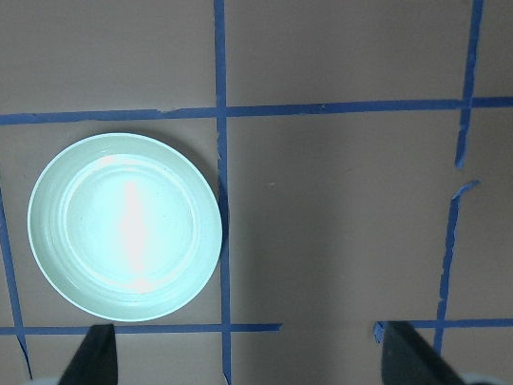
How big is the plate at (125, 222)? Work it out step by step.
Real size ~ 19.9 cm
Edge pixels: (55, 157), (193, 296)
Apparent size = sqrt((193 - 55)**2 + (296 - 157)**2) = 196 px
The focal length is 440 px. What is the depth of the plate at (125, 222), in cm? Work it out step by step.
Distance from the camera = focal length * real size / apparent size = 440 * 19.9 / 196 = 44.7 cm
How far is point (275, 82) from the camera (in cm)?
43.1
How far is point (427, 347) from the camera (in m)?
0.125
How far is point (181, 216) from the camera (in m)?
0.465
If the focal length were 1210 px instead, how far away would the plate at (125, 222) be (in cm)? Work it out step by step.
Distance from the camera = focal length * real size / apparent size = 1210 * 19.9 / 196 = 122.9 cm
